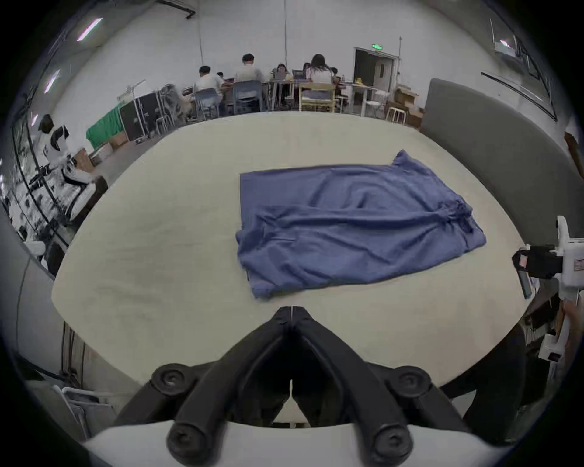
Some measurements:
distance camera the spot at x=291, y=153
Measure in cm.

54.0 centimeters.

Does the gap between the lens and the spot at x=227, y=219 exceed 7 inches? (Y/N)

Y.

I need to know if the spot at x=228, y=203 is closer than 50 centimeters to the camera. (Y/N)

Y.

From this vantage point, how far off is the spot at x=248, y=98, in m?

2.243 meters.

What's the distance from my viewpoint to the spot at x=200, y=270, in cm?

26.8 centimeters.

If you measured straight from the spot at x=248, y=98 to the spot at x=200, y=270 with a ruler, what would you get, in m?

3.097 meters.

